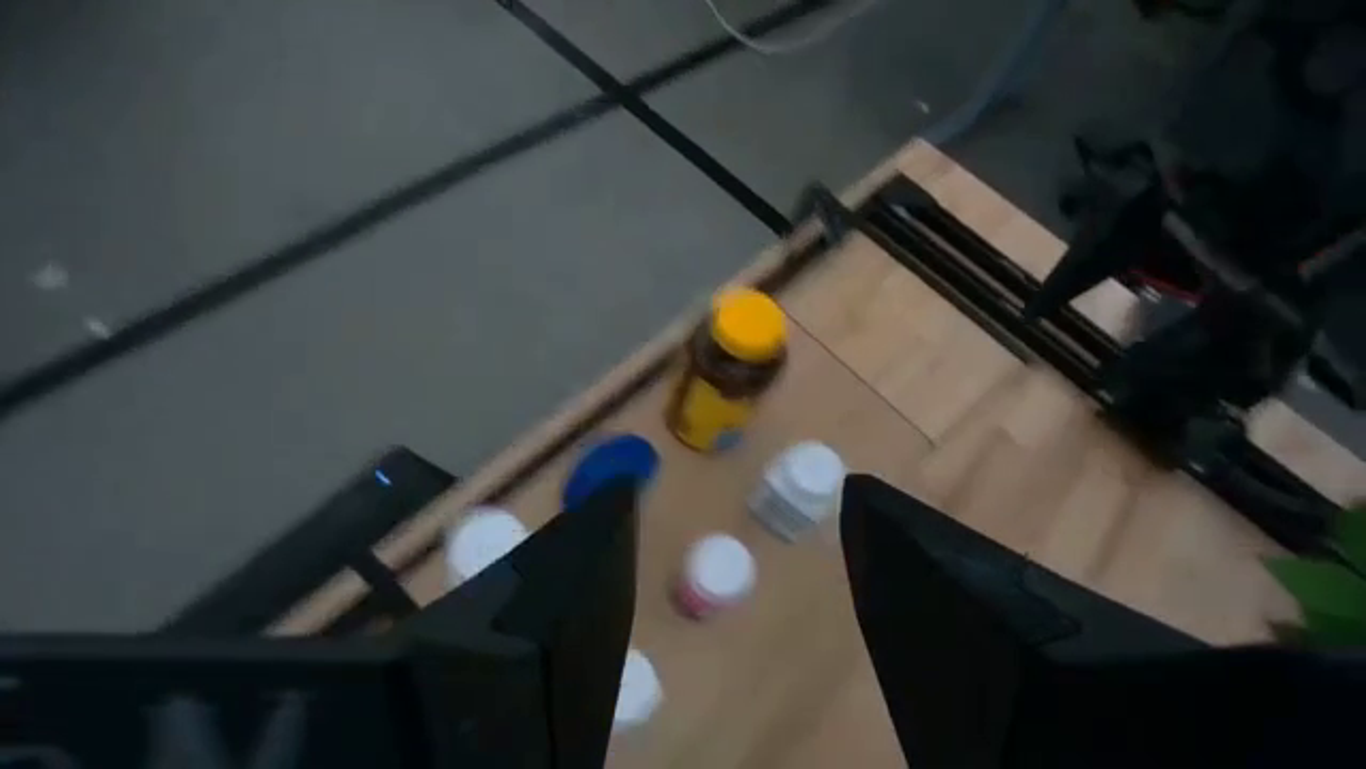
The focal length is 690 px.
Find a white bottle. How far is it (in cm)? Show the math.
Location: (795, 500)
Edges: (772, 461), (827, 517)
Size in pixels = √((827 − 772)² + (517 − 461)²) = 78 px
True size ≈ 5.4 cm
Depth = focal length × true size ÷ size in pixels = 690 × 5.4 ÷ 78 = 47.8 cm
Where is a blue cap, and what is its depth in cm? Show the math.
Location: (620, 458)
Edges: (568, 479), (656, 451)
Size in pixels = √((656 − 568)² + (479 − 451)²) = 92 px
True size ≈ 5.7 cm
Depth = focal length × true size ÷ size in pixels = 690 × 5.7 ÷ 92 = 42.8 cm
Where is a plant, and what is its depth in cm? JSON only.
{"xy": [1326, 579], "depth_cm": 24.1}
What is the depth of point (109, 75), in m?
1.738
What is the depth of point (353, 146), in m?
1.785
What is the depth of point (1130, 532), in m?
0.650
